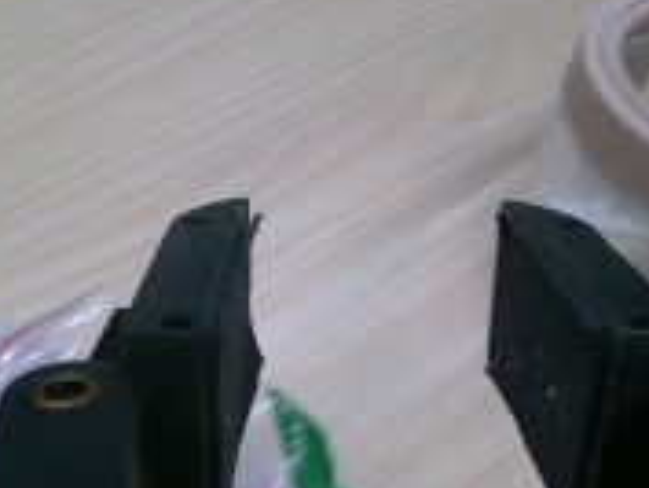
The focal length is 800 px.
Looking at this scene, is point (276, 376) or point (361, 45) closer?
point (276, 376)

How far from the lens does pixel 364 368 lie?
0.235 meters

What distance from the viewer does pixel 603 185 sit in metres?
0.186

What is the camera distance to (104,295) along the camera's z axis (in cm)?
24.3

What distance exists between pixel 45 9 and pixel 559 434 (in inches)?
12.28

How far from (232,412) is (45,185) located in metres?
0.209

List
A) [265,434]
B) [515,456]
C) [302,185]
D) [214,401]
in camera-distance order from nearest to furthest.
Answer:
[214,401]
[265,434]
[515,456]
[302,185]

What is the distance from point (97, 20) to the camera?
1.096 ft

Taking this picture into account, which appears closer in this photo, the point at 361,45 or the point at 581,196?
the point at 581,196

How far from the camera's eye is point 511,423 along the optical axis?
0.746 feet

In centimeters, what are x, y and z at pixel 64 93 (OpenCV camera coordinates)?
(-9.9, -5.7, 30.3)

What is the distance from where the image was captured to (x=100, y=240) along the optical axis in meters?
0.259

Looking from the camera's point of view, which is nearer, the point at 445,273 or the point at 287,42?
the point at 445,273

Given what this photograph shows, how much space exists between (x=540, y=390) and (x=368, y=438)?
135mm

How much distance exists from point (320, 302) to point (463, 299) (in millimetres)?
46

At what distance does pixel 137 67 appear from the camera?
0.315 meters

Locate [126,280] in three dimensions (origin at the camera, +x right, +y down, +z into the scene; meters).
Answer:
(-0.062, 0.012, 0.249)

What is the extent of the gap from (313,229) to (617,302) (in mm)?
190

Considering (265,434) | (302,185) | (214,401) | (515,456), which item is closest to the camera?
(214,401)

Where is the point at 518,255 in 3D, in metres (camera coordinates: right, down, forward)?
(0.024, 0.001, 0.099)

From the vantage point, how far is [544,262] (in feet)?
0.301

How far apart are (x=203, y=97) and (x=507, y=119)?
0.119m

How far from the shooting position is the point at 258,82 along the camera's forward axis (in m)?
0.315
